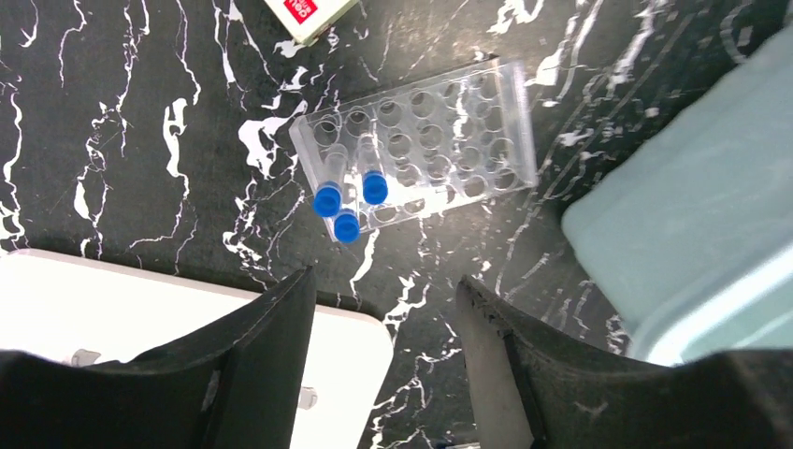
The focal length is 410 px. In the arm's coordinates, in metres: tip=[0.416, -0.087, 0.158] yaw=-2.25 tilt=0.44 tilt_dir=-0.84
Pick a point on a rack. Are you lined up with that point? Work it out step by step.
Rack: pixel (449, 130)
Where the gripper would land: (370, 168)
Offset right in the image ≈ 0.050 m
Offset up in the image ≈ 0.027 m
Image right, in the arm's axes = (cos(yaw), sin(yaw)) = (cos(-2.25), sin(-2.25)) = (-0.628, -0.778)
Image up, in the arm's axes = (-sin(yaw), cos(yaw)) = (0.778, -0.628)
Move = offset right * image right + offset up * image up = 0.050 * (-0.628, -0.778) + 0.027 * (0.778, -0.628) = (-0.010, -0.056) m
Goal = tip + move = (0.416, -0.087) + (-0.010, -0.056) = (0.406, -0.143) m
Distance to move = sqrt((-0.010)^2 + (-0.056)^2) = 0.057 m
Lined up (within 0.02 m)? 0.057 >= 0.02, so no
